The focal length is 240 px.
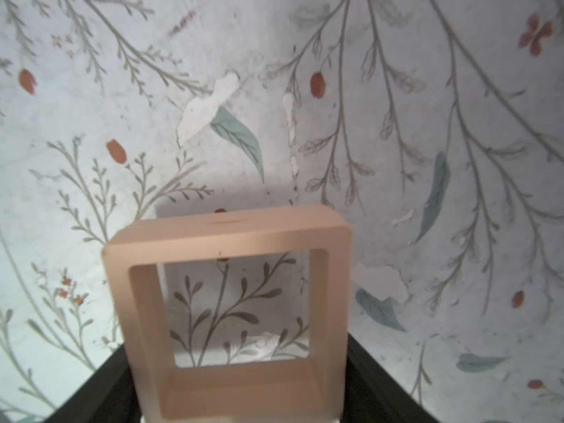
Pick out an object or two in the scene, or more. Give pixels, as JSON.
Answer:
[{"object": "wood-coloured brooch box", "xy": [228, 234]}]

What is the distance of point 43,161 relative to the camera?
0.076 meters

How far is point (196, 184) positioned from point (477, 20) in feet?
0.372

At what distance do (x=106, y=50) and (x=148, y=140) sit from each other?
3.1 cm

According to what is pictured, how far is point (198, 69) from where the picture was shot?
8.0 cm

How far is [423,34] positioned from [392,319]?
0.105 meters

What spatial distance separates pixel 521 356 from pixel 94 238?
7.65 inches

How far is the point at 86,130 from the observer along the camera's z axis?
7.7cm

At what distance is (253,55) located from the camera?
3.23 inches

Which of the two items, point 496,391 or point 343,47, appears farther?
point 496,391

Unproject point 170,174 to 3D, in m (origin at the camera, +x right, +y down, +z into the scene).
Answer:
(-0.043, -0.013, 0.085)

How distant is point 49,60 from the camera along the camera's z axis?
0.070 meters

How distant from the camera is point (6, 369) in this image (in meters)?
0.088

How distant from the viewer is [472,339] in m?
0.121

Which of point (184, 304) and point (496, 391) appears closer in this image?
point (184, 304)

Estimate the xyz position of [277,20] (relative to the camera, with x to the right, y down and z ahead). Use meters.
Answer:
(-0.002, -0.062, 0.081)

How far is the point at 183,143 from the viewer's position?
8.3 cm
